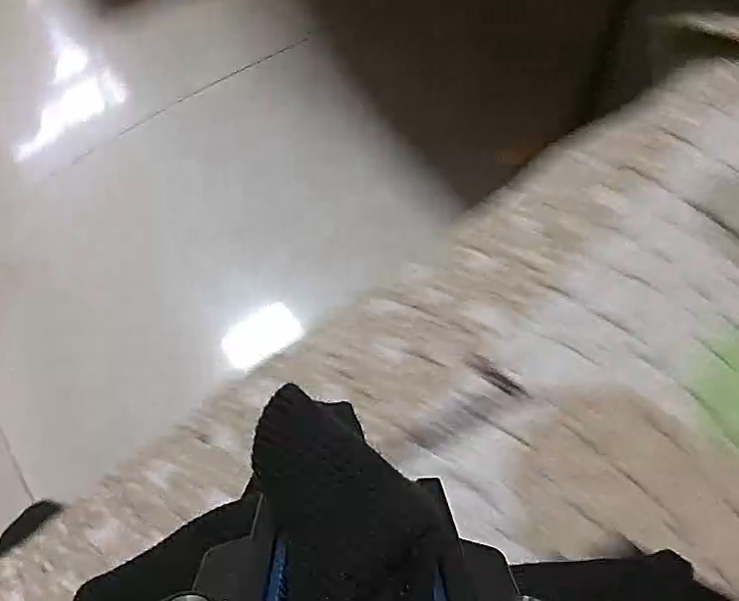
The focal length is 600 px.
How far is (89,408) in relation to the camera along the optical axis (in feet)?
1.858

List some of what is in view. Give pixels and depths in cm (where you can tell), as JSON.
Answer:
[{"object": "glossy tiled floor", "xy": [120, 212], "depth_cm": 67.5}, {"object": "pants", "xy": [336, 496]}]

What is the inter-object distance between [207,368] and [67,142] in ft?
1.326

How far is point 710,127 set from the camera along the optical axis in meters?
0.284

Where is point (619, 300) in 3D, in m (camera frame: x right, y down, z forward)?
(0.101, -0.001, 0.228)

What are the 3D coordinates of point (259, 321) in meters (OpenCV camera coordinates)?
(-0.114, 0.021, 0.616)

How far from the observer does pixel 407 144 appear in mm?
729

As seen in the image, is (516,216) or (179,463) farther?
(516,216)

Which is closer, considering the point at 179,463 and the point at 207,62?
the point at 179,463

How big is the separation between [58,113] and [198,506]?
756 mm

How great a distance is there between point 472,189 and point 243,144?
0.287m

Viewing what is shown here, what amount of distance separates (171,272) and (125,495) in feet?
1.477

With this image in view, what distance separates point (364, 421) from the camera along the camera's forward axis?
215 mm

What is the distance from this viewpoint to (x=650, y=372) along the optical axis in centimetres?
20.9

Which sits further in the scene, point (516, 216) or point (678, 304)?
point (516, 216)

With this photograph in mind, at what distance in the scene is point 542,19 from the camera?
2.845ft

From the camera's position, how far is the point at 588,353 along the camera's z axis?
0.709 ft

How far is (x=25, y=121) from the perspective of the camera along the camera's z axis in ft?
2.457
